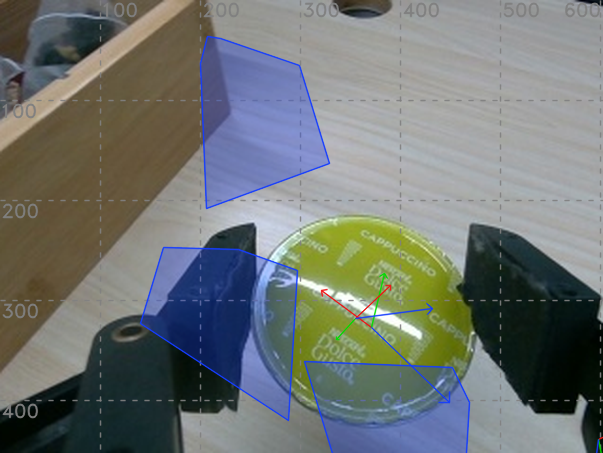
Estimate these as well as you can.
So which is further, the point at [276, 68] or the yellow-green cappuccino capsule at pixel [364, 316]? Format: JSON {"answer": "point at [276, 68]"}
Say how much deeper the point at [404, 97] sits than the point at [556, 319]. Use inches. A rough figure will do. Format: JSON {"answer_in": 8}
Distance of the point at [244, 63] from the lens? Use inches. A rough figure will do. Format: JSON {"answer_in": 11}
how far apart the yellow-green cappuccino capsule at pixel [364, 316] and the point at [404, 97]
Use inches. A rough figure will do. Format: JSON {"answer_in": 9}
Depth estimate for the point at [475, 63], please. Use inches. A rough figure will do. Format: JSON {"answer_in": 11}
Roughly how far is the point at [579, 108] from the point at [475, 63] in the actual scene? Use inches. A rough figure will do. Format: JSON {"answer_in": 3}
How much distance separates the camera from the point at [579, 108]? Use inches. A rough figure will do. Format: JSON {"answer_in": 10}
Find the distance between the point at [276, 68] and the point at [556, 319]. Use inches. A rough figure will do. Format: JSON {"answer_in": 10}
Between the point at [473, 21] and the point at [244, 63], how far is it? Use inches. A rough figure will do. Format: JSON {"answer_in": 7}
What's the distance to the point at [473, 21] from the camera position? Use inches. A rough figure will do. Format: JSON {"answer_in": 13}
